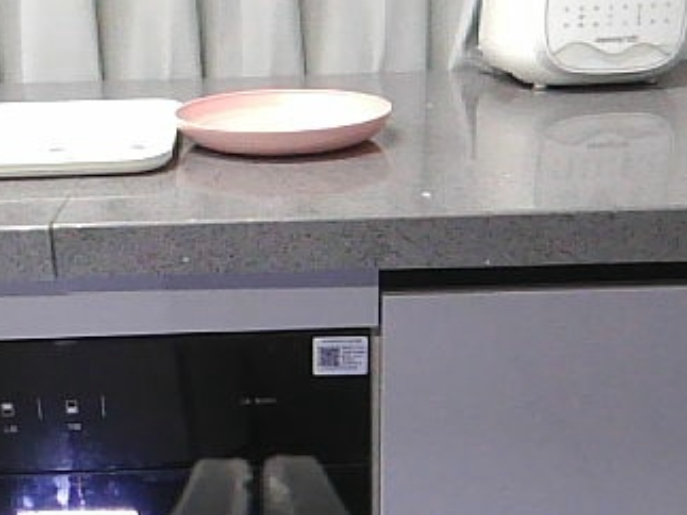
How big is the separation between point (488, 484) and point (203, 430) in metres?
0.22

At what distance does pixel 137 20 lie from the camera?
132.6 cm

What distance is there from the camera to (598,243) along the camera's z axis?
748mm

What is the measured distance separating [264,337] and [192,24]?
0.66m

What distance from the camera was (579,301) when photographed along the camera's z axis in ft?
2.52

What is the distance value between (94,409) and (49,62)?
27.73 inches

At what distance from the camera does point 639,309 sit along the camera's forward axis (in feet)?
2.54

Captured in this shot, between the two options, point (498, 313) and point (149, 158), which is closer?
point (498, 313)

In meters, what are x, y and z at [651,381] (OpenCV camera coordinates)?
(0.223, 0.091, 0.793)

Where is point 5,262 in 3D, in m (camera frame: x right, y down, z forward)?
(-0.239, 0.004, 0.732)

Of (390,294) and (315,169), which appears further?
(315,169)

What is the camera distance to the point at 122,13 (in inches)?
51.98

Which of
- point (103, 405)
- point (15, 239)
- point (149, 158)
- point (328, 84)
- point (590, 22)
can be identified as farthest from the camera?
point (328, 84)

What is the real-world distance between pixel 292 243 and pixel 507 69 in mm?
579

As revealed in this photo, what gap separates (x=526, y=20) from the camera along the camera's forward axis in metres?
1.16

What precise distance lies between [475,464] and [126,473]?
10.44 inches

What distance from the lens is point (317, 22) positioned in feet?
4.41

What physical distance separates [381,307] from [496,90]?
503 mm

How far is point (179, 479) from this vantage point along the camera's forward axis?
2.632 feet

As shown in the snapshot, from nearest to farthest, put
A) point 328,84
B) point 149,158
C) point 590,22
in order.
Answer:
point 149,158
point 590,22
point 328,84

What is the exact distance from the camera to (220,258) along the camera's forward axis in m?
0.73

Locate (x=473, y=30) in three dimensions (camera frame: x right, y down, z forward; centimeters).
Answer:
(16.0, -28.2, 134.1)
